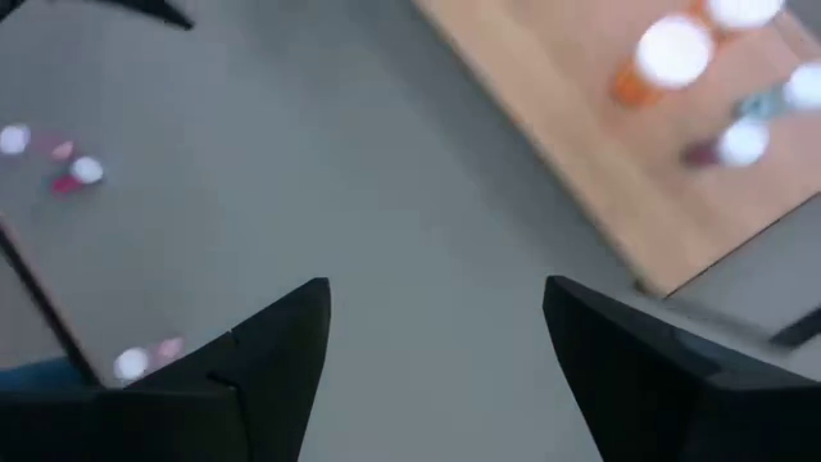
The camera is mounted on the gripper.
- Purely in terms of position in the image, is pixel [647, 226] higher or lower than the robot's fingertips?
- higher
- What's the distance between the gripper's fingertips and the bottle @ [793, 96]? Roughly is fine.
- 12 in
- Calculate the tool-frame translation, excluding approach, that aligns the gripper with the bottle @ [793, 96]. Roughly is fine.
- right 9 in and up 2 in
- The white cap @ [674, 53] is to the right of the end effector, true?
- yes
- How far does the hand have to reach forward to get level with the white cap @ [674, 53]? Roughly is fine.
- 8 in
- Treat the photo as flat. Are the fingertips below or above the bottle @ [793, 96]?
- below
